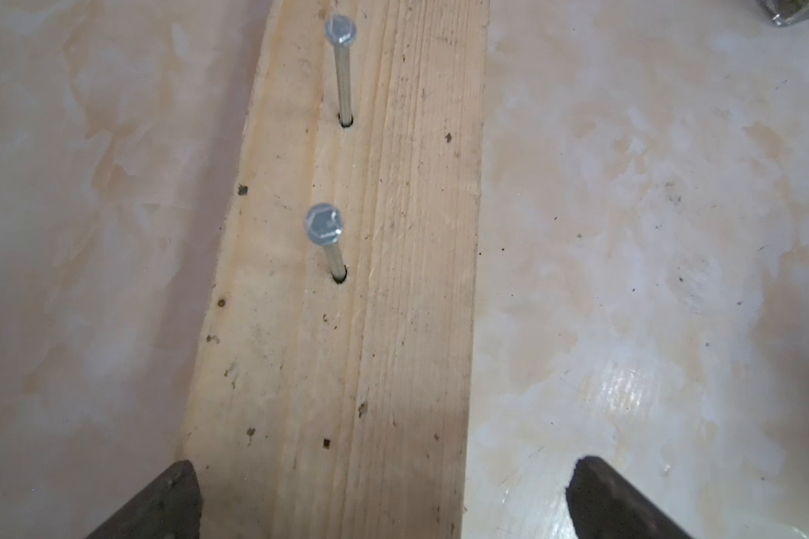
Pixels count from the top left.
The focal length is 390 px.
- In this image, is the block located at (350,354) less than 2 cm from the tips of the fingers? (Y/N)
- N.
